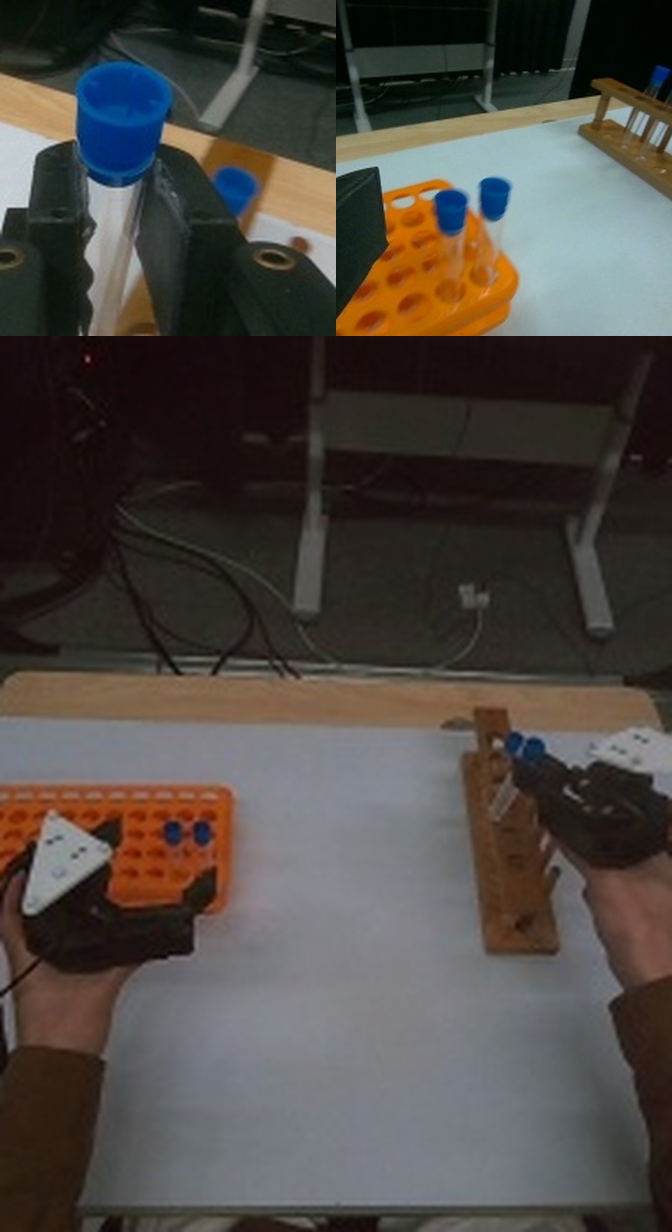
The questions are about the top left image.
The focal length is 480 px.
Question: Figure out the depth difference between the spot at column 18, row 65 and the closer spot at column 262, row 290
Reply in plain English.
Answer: Depth difference is 1523 mm.

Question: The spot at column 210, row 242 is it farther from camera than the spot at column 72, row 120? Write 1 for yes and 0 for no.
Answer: 0

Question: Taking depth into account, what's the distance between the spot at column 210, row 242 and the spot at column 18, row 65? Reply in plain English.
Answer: About 1641 mm, straight-line.

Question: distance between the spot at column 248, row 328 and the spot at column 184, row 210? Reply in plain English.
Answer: My estimate is 20 mm.

